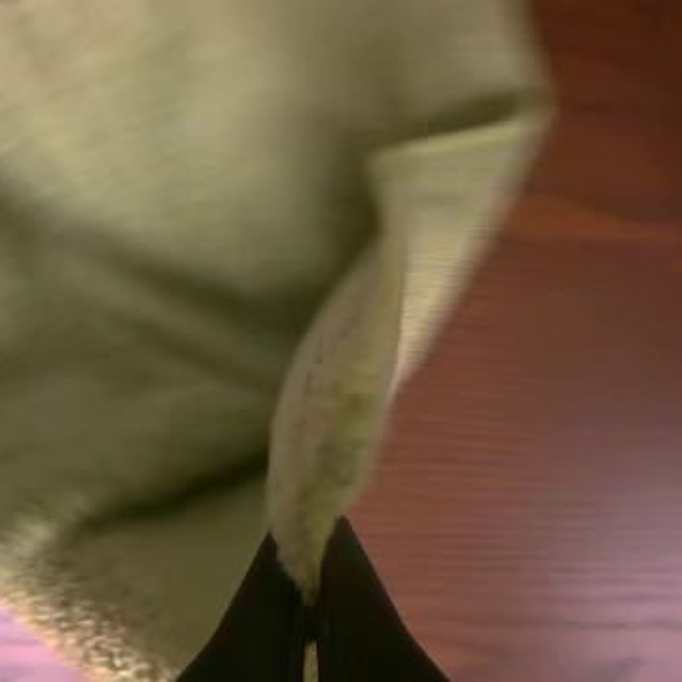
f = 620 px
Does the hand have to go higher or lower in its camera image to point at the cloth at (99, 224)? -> up
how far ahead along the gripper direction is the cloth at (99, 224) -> 0.115 meters
